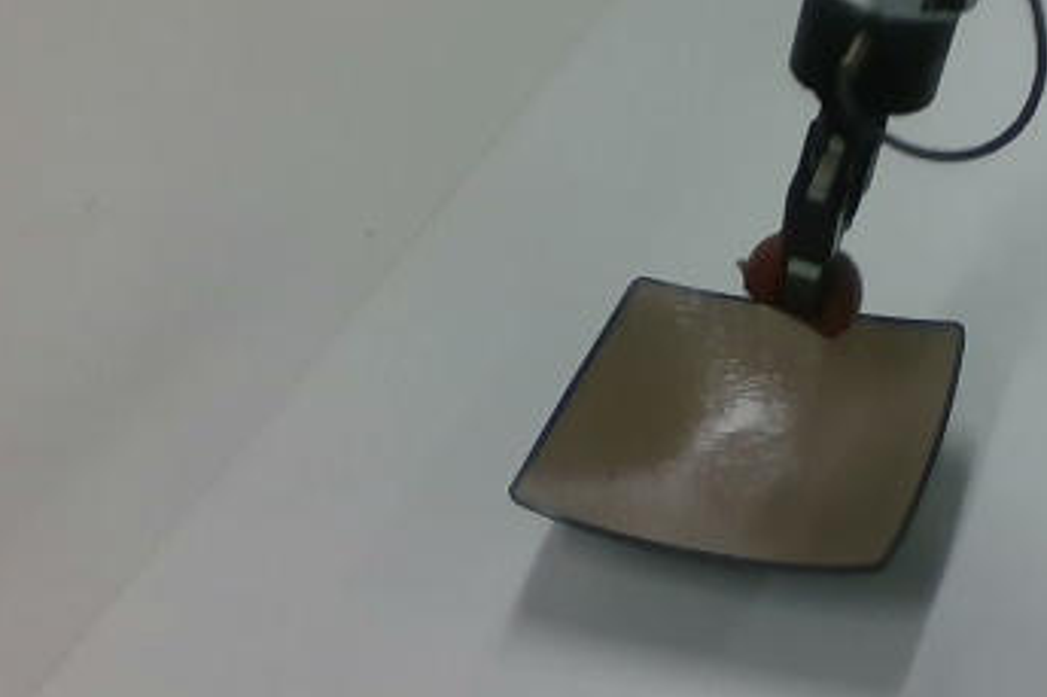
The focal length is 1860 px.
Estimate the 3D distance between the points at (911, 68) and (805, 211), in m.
0.084
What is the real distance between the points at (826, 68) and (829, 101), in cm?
1.6
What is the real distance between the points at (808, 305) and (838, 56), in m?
0.149
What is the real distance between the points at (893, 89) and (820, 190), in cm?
5.8
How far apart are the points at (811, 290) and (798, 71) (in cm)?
12.2
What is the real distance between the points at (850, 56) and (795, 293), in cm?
14.2
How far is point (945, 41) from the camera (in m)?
0.870
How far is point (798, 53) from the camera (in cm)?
88.5
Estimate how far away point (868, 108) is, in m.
0.873
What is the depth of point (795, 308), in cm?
95.2
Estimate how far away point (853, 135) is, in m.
0.881
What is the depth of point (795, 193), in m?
0.874
